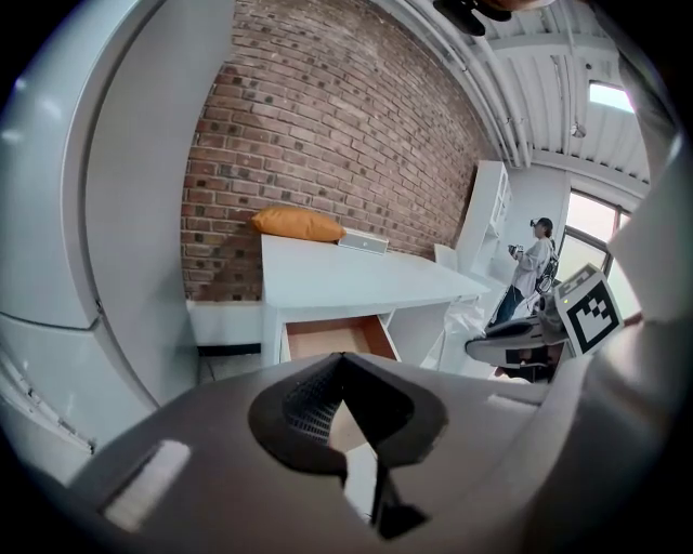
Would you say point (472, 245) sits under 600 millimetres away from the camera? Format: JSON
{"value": false}
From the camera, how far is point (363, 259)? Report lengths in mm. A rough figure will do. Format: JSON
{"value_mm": 611}
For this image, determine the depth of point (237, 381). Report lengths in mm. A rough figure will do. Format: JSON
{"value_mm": 62}
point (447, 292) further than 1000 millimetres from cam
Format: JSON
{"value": false}
